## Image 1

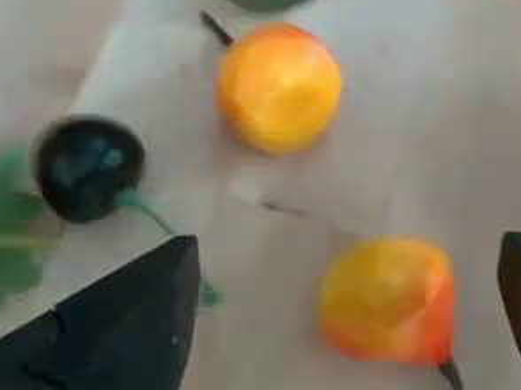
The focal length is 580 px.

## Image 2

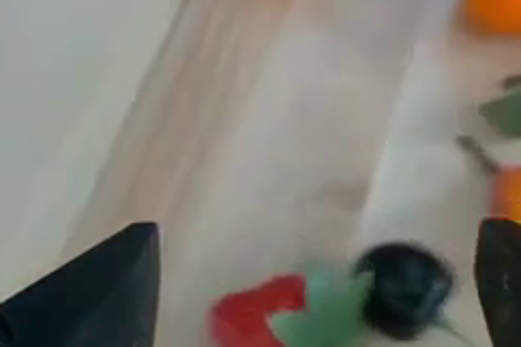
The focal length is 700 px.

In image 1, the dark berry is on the left.
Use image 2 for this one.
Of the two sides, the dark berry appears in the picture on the right.
